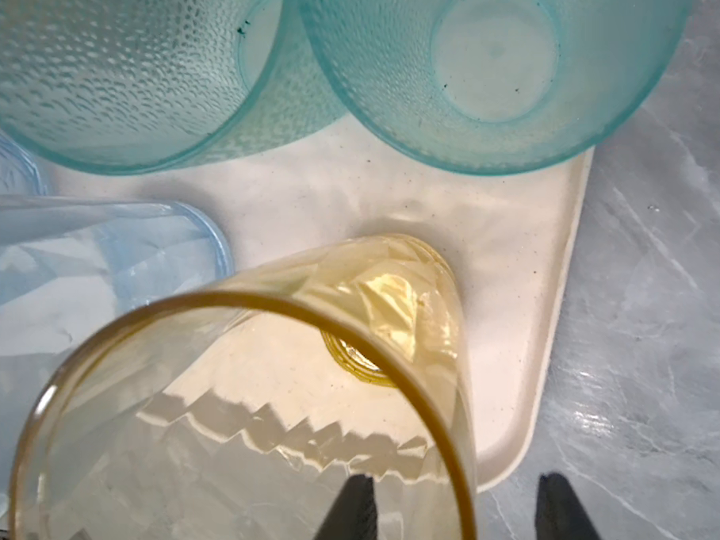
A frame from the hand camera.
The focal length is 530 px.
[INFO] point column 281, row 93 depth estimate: 12 cm.
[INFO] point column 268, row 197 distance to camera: 24 cm.
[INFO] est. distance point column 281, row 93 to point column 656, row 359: 19 cm.
